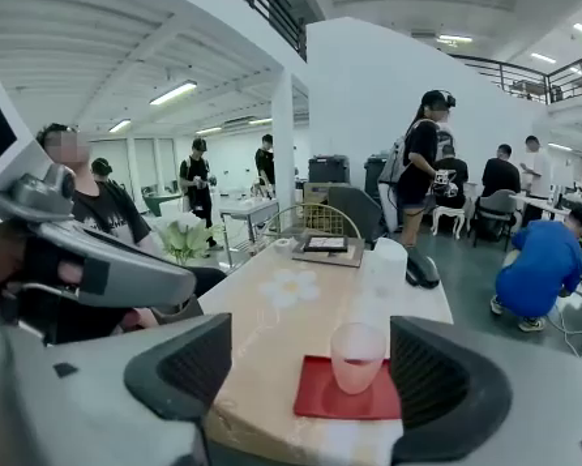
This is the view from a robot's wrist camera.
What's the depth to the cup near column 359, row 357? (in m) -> 0.238 meters
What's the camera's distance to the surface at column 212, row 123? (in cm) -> 429.7 centimeters
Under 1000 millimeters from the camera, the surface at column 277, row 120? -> no
